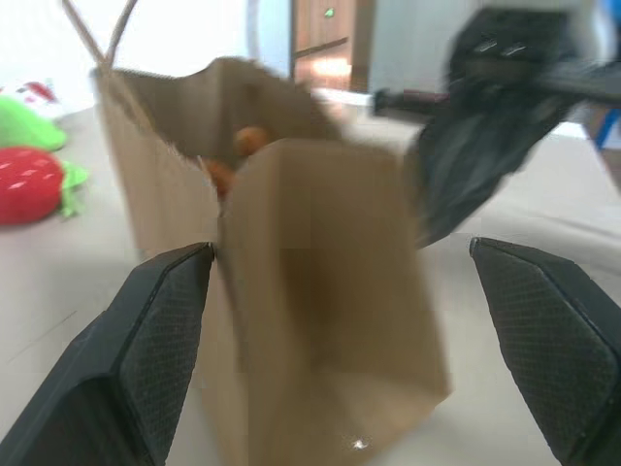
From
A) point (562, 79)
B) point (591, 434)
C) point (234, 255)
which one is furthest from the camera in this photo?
point (562, 79)

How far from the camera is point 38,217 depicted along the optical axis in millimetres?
326

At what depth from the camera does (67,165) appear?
0.363 metres

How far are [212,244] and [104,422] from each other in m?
0.050

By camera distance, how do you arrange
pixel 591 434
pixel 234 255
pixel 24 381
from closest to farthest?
1. pixel 591 434
2. pixel 234 255
3. pixel 24 381

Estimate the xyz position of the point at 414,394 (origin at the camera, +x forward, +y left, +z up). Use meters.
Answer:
(0.182, -0.050, -0.076)

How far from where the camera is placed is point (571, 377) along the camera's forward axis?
2.48 inches

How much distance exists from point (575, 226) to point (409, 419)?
10.81 inches

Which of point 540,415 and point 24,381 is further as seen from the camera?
point 24,381

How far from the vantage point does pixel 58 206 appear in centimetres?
34.1

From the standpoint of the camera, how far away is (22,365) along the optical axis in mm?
212

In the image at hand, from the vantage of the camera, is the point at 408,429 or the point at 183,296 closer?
the point at 183,296

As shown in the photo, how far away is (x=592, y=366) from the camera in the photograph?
5.9cm

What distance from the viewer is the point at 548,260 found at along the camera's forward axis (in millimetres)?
76

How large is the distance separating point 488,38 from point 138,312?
152 millimetres

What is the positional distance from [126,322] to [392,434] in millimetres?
148

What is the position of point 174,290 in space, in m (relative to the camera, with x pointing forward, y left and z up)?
(0.074, 0.026, -0.011)

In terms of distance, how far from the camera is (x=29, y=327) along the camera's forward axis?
235 mm

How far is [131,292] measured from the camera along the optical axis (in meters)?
0.069

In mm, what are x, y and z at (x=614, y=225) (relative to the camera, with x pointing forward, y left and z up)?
(348, -280, 8)

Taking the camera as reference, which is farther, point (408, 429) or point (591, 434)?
point (408, 429)

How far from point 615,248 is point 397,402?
0.861 feet
